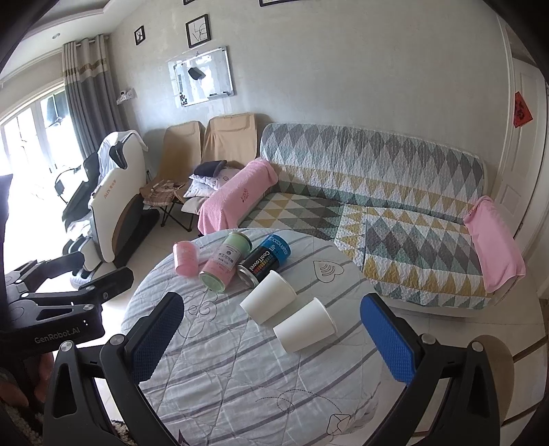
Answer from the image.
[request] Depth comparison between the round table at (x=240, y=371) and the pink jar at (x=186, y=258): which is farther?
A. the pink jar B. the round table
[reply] A
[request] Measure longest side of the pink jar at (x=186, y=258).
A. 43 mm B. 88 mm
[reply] B
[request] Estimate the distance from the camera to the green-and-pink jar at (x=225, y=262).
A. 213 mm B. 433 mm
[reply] B
